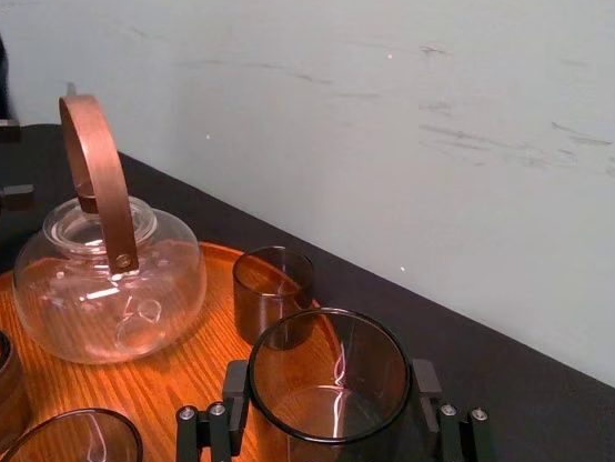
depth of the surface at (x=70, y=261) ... 31 centimetres.
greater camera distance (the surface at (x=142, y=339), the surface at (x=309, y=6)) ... The surface at (x=309, y=6).
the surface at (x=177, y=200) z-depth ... 58 centimetres.
